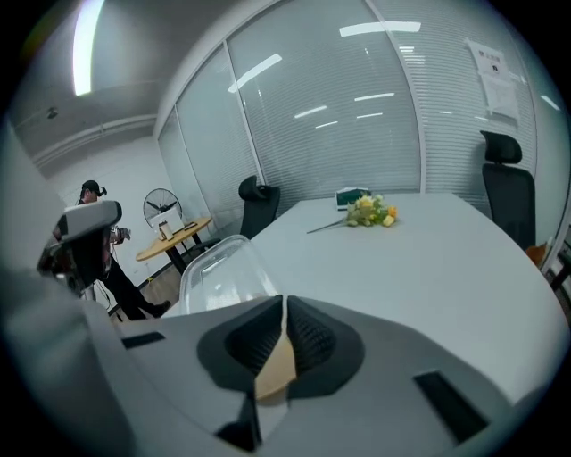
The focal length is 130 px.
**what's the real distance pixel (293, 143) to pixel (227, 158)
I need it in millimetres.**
698 mm

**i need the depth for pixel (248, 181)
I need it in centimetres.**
91.6 cm

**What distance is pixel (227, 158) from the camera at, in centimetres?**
112.5 cm

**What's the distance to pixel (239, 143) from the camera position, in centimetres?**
98.6 cm

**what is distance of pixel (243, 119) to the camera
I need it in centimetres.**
85.1 cm

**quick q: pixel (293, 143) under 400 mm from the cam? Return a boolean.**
False

